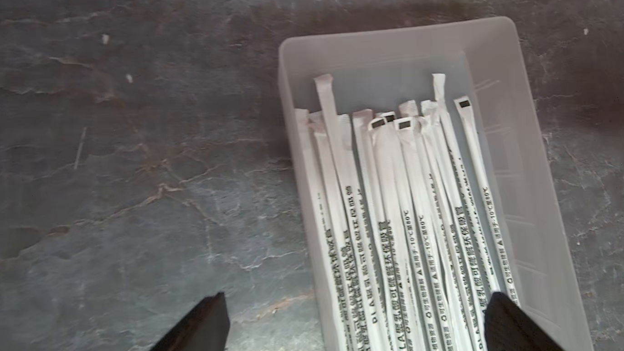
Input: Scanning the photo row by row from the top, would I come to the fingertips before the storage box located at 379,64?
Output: no
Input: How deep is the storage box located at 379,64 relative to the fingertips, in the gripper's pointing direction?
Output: 18.7cm
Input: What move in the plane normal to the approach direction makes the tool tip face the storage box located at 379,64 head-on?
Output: right by 2.1cm, up by 2.3cm
